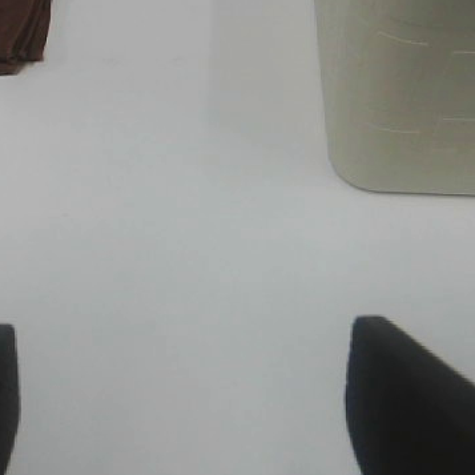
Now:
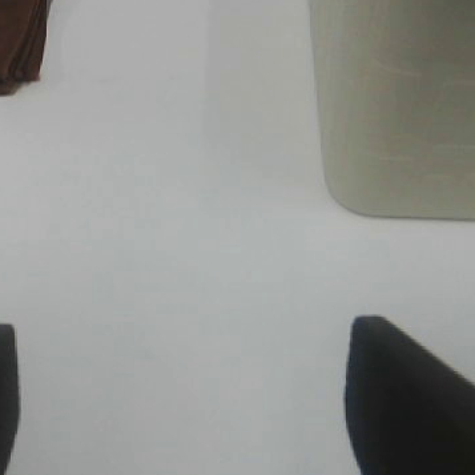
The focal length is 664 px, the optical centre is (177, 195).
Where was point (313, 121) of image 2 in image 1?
[317, 103]
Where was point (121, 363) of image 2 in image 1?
[124, 336]
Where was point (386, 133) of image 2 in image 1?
[391, 108]
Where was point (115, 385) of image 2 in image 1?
[118, 357]
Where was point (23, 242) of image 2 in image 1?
[26, 218]
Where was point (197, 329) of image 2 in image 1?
[200, 303]
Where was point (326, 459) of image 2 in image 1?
[329, 431]
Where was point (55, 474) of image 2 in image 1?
[57, 443]
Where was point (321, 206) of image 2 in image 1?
[324, 185]
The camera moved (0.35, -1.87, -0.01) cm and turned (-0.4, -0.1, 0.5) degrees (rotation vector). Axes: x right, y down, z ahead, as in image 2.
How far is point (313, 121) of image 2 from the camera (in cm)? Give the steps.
In image 1: (317, 103)
Lens distortion: small
Corrected for the turn = (317, 103) rotated by (0.4, 0.1, -0.5) degrees = (318, 97)
Disparity in y = 97 - 121 = -24 px
Pixels from centre = 97 - 195 = -98 px
Depth = (focal length * move down - pixels from centre * move ahead) / disparity = (664 * (-1.87) - (-98) * (-0.01)) / (-24) = (-1241.68 - 0.98) / (-24) = -1242.66 / (-24) = 51.8 cm
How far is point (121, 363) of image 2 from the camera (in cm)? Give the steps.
In image 1: (124, 336)
Lens distortion: small
Corrected for the turn = (124, 336) rotated by (0.4, 0.1, -0.5) degrees = (126, 332)
Disparity in y = 332 - 363 = -31 px
Pixels from centre = 332 - 195 = 137 px
Depth = (focal length * move down - pixels from centre * move ahead) / disparity = (664 * (-1.87) - 137 * (-0.01)) / (-31) = (-1241.68 - (-1.37)) / (-31) = -1240.31 / (-31) = 40.0 cm
